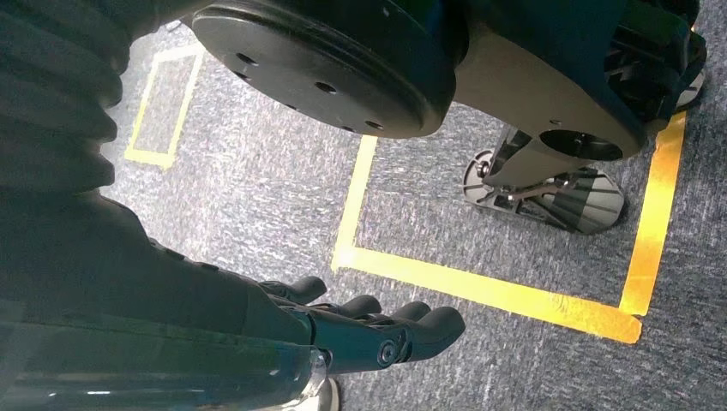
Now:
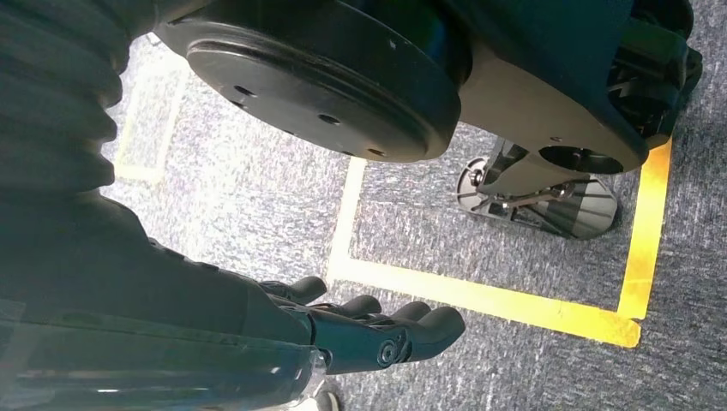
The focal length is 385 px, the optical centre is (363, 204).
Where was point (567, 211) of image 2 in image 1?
[573, 205]
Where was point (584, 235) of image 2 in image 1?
[589, 229]
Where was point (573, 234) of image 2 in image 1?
[579, 228]
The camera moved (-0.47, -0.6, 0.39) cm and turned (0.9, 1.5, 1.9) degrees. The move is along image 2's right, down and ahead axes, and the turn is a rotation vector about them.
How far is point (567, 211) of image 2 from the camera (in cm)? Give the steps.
In image 1: (573, 205)
Lens distortion: small
Without the rotation = (573, 205) rotated by (-0.9, -1.5, -1.9) degrees = (560, 204)
Parallax in x = 560 - 567 = -7 px, too small to triangulate
Estimated depth ≈ 38.2 cm
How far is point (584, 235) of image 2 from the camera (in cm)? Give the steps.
In image 1: (589, 229)
Lens distortion: small
Without the rotation = (589, 229) rotated by (-0.9, -1.5, -1.9) degrees = (577, 227)
Parallax in y = 227 - 235 = -8 px, too small to triangulate
Estimated depth ≈ 37.8 cm
